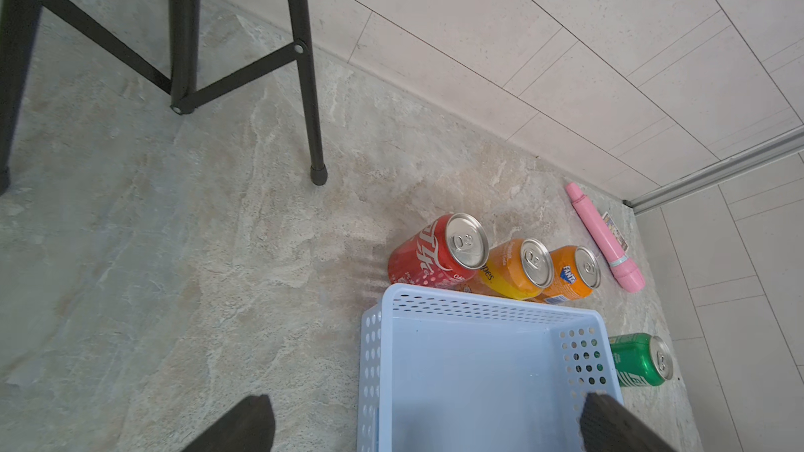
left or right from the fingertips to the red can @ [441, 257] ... right
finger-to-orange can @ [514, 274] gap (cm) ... 28
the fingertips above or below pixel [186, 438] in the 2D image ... above
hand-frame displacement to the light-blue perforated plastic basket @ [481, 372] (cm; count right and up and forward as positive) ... [+6, -26, +22]
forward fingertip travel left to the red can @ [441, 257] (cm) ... 20
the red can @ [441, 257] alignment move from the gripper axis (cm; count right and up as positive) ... [+1, -8]
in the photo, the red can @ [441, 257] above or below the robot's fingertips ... above
